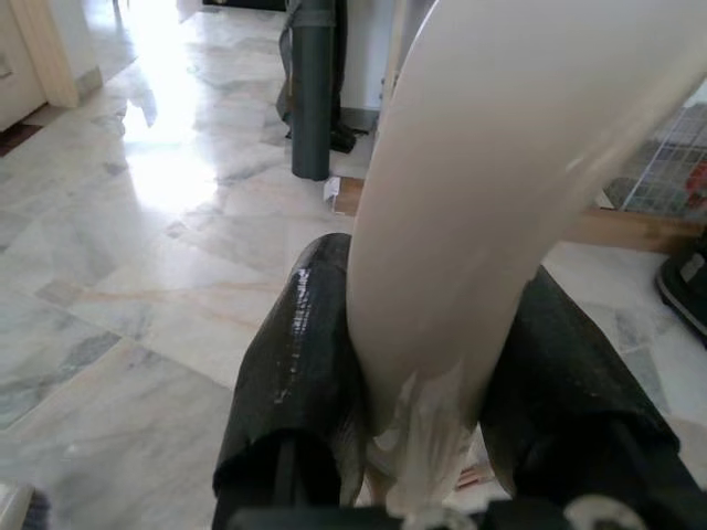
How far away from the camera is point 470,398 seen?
67 millimetres

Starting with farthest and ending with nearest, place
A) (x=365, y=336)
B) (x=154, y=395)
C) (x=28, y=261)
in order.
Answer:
(x=28, y=261), (x=154, y=395), (x=365, y=336)

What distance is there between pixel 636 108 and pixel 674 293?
1329mm

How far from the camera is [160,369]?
2.886 feet

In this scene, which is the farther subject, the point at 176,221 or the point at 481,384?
the point at 176,221

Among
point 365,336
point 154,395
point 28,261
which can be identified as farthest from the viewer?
point 28,261

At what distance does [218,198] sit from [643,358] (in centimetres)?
117.8

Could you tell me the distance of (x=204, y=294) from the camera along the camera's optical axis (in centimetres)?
102.9

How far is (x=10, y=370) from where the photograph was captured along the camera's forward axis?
85.2 centimetres

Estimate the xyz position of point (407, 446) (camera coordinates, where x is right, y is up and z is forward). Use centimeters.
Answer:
(0.8, -2.9, 7.0)

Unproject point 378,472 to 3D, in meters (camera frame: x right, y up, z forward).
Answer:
(0.004, -0.036, 0.075)

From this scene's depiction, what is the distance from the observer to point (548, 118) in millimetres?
69

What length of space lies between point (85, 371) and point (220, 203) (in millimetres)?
587

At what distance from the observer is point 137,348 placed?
907mm

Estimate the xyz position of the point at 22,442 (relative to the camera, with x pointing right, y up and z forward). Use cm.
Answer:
(-56.7, -31.0, 76.2)

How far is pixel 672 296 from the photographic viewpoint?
114.2cm

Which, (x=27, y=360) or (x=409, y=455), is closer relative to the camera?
(x=409, y=455)

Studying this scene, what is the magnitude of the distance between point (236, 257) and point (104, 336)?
34.4cm

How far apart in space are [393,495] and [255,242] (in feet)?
3.74

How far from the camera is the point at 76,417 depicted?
0.80 m

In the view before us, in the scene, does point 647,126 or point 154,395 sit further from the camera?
point 154,395

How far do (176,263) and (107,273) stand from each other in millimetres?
153

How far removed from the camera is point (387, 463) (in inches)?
2.89
